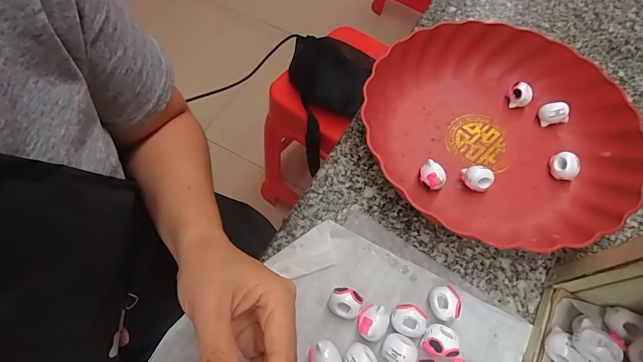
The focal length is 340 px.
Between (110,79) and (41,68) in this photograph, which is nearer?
(41,68)

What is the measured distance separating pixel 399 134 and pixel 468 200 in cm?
9.3

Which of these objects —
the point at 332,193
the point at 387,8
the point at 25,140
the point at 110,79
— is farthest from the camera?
the point at 387,8

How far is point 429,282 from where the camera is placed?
0.925ft

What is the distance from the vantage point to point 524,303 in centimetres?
27.9

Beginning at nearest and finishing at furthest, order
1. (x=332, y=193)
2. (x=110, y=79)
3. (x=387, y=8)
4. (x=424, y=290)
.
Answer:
(x=110, y=79)
(x=424, y=290)
(x=332, y=193)
(x=387, y=8)

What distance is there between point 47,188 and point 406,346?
24.7 cm

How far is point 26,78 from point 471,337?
0.33 m

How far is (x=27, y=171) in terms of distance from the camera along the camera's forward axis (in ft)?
0.59

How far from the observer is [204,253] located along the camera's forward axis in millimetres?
207

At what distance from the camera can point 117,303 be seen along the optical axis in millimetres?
252

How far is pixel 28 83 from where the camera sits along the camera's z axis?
7.16 inches

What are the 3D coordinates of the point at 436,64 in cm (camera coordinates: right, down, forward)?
(12.7, -12.9, 37.8)

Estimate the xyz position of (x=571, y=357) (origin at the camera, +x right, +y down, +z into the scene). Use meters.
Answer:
(0.168, 0.119, 0.230)

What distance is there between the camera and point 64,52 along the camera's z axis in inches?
7.44

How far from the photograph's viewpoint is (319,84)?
2.168ft

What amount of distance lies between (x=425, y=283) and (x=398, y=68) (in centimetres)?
21.5

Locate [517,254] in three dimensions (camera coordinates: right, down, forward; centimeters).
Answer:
(17.0, 6.4, 29.6)

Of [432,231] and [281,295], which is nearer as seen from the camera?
[281,295]

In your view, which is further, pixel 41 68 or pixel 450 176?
pixel 450 176

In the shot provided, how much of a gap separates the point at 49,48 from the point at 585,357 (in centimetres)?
37.2

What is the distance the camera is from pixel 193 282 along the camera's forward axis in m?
0.19

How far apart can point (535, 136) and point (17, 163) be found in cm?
42.1
